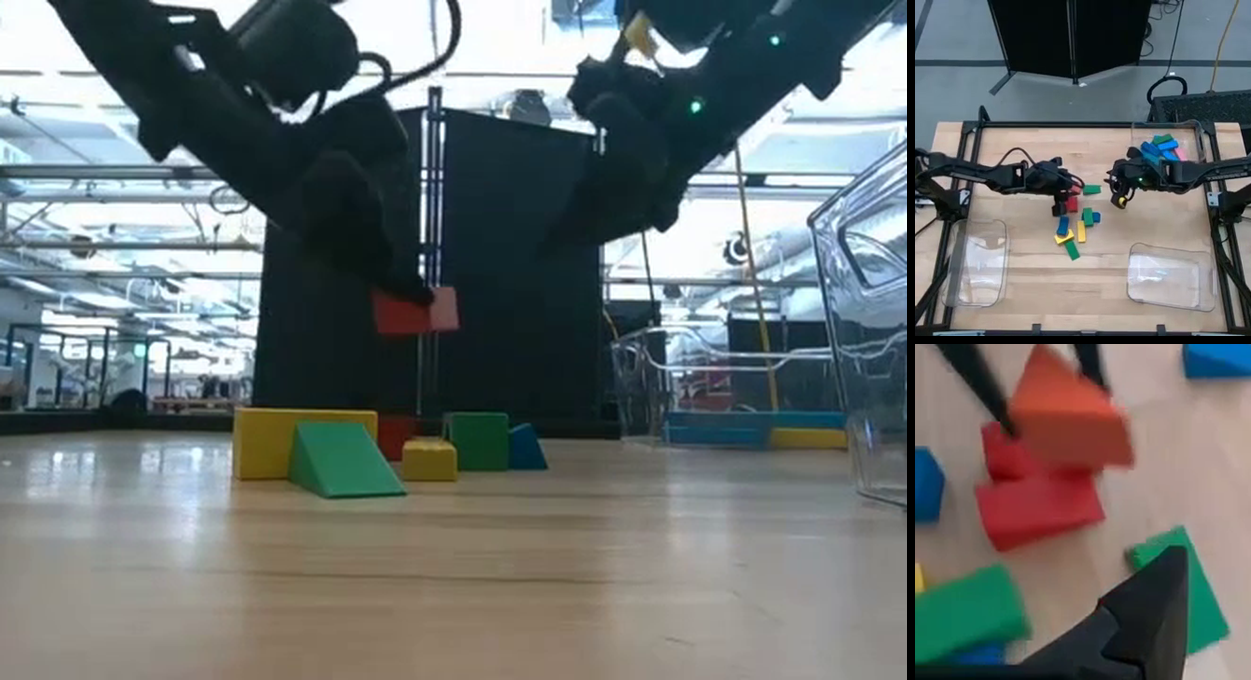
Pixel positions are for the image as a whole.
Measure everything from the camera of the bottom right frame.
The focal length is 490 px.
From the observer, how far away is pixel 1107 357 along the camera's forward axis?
0.341 metres

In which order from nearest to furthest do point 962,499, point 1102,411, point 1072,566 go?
point 1102,411 → point 1072,566 → point 962,499

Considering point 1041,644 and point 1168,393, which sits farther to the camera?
point 1168,393

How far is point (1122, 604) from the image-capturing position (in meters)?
0.076

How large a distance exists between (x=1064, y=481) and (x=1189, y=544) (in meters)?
0.081

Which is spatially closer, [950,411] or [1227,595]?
[1227,595]

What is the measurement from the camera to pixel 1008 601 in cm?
23.5

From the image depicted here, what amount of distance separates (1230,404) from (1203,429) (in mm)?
30

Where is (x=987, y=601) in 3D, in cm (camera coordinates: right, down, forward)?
(-4.0, 3.9, 23.6)

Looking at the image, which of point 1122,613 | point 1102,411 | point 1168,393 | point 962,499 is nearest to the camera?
point 1122,613

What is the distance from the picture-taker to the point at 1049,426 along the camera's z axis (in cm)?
18.0

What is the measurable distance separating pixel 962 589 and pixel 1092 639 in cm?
18.3

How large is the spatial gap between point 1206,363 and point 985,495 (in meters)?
0.160

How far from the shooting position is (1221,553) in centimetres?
26.4

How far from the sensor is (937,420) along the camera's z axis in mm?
325

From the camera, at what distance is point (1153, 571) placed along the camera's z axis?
3.52 inches

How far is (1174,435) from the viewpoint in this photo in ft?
0.995

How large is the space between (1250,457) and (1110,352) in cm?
12.5

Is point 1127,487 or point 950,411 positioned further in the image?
point 950,411

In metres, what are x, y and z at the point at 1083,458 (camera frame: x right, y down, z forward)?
(0.001, -0.020, 0.190)

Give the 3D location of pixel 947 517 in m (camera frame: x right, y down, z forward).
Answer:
(-0.071, 0.003, 0.292)

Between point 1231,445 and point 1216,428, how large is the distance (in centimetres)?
1.6

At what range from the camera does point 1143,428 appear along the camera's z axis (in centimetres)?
30.9
